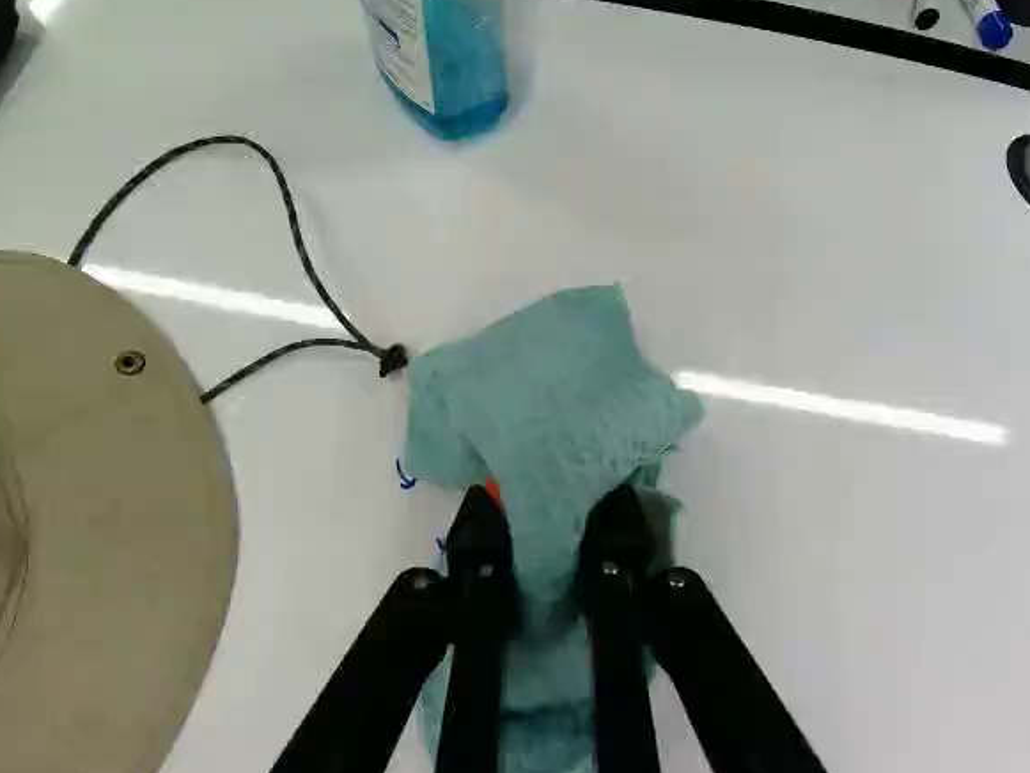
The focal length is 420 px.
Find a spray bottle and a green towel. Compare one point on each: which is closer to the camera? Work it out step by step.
Spray bottle: at (442, 46), depth: about 21.4 cm
Green towel: at (546, 403), depth: about 14.6 cm
Depths: 14.6 < 21.4
Closer: green towel
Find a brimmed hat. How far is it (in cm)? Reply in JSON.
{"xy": [93, 545], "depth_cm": 17.9}
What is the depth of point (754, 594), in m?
0.204
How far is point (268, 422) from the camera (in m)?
0.211
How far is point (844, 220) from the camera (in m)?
0.272
